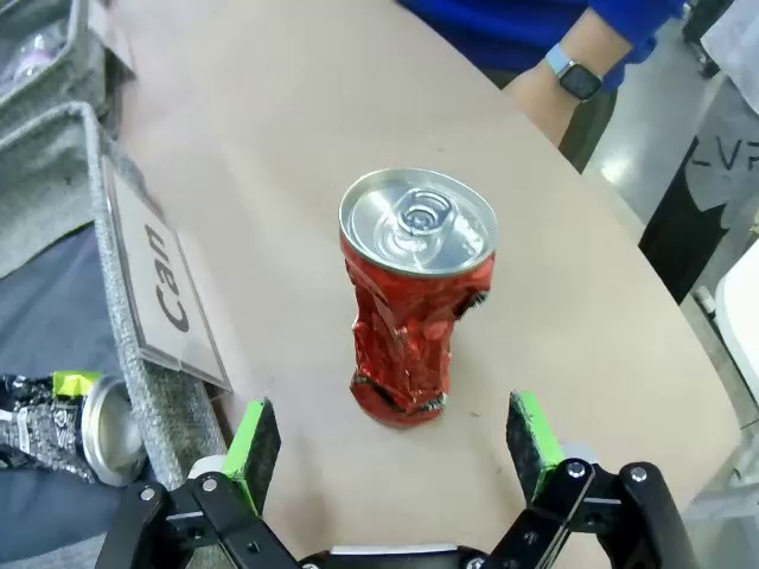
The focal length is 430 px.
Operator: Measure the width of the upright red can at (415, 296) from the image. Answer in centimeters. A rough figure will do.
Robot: My estimate is 5 centimeters.
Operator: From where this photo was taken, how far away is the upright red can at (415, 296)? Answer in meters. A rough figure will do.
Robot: About 0.12 meters.
